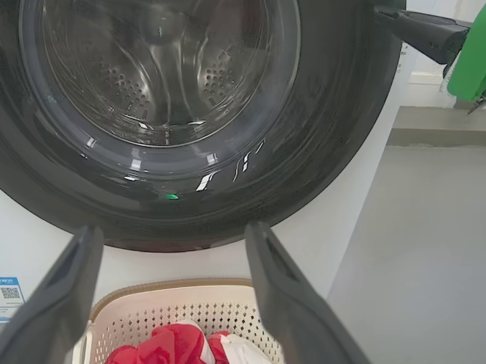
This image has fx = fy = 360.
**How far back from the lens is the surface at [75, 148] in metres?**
~0.416m.

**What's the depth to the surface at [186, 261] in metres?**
~0.544m.

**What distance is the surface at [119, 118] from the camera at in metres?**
~0.441m.

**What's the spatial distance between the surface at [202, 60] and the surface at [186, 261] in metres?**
~0.295m.

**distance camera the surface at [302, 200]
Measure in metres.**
~0.453m.

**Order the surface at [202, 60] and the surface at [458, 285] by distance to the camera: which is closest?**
The surface at [202, 60].

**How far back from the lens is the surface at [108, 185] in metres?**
~0.428m.

